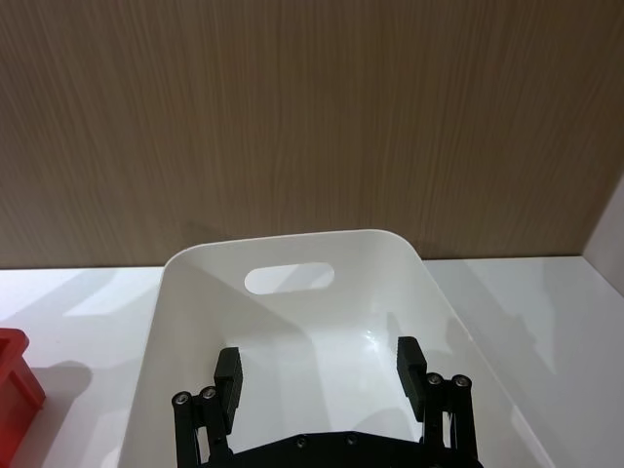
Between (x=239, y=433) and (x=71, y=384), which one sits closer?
(x=239, y=433)

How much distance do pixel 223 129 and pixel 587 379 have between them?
0.407 meters

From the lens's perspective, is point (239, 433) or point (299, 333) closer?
point (239, 433)

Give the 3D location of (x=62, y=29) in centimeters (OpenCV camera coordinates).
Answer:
(-21.1, -17.5, 32.4)

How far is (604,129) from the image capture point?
384 mm

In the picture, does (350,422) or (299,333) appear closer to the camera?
(350,422)

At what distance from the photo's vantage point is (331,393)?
1.074 feet

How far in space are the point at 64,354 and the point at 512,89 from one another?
496mm

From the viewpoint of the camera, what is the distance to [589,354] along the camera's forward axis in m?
0.359

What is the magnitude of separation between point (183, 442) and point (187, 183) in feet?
1.074

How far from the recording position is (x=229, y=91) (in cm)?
35.6

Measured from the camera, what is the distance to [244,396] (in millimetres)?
327

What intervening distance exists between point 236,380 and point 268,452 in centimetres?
4.6

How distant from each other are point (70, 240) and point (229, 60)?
0.288 meters

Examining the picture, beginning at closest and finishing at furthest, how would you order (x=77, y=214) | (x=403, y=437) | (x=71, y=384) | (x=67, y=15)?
(x=403, y=437)
(x=67, y=15)
(x=71, y=384)
(x=77, y=214)

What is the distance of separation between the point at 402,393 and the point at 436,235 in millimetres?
203

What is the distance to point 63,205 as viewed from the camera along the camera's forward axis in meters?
0.422

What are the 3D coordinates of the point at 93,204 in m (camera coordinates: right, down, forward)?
(-0.241, -0.033, 0.423)

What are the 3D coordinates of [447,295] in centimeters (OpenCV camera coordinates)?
(15.3, 6.9, 42.9)

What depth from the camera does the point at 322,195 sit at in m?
0.423

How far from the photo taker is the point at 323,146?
39.0 centimetres

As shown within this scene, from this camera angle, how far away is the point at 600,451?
0.947 ft

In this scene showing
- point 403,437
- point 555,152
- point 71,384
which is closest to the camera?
point 403,437
